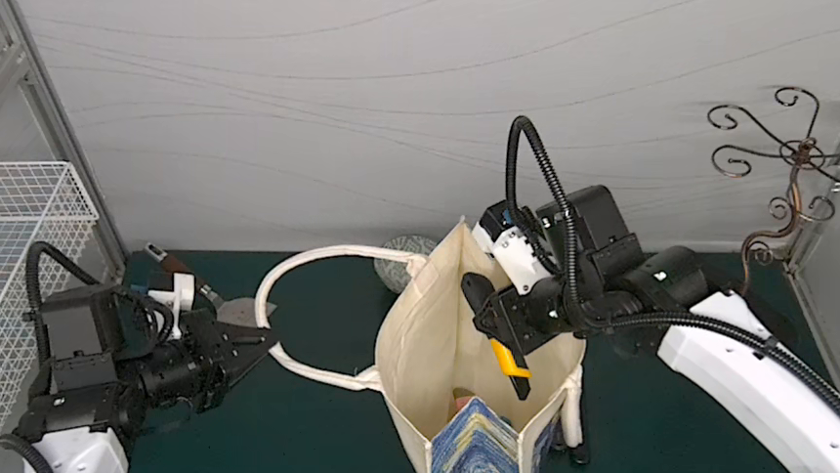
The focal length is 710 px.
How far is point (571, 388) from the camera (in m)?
0.713
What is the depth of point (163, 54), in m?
0.963
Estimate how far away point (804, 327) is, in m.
1.153
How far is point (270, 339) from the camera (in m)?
0.763
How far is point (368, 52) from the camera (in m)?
0.961
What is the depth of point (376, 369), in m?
0.735
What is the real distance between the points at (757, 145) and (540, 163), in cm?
48.1
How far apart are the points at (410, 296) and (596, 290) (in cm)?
26.8
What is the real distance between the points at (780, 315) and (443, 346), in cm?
57.3
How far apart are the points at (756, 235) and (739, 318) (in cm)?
56.5
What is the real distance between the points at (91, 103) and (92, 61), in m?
0.073
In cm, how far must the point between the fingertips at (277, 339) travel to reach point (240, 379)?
6.4
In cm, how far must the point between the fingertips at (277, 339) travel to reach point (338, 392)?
9.8
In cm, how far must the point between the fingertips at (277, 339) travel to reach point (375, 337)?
10.6
